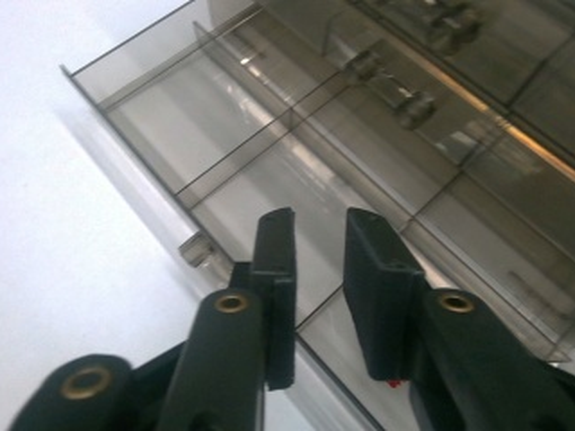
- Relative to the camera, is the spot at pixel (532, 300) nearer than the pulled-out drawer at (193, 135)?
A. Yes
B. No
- A.
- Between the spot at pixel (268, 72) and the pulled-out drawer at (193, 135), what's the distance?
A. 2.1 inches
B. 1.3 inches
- A.
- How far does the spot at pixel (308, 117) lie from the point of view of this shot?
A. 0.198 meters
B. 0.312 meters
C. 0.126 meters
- A.
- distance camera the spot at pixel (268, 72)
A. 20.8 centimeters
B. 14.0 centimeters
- A.
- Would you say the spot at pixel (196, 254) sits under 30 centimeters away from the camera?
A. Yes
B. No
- A.
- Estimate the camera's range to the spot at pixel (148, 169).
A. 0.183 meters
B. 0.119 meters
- A.
